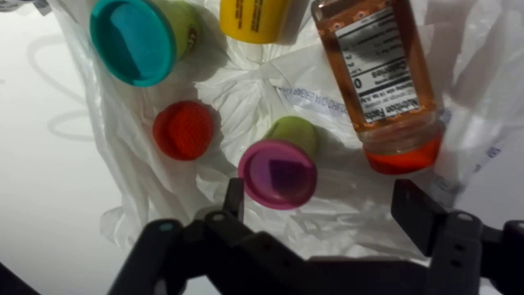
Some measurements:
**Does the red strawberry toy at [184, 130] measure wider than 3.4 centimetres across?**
yep

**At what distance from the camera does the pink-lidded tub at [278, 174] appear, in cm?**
17.8 centimetres

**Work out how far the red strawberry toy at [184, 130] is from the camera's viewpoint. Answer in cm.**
21.5 centimetres

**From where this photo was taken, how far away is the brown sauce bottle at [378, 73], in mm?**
152 millimetres

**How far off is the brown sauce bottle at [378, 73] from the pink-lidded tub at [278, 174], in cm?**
7.7 centimetres

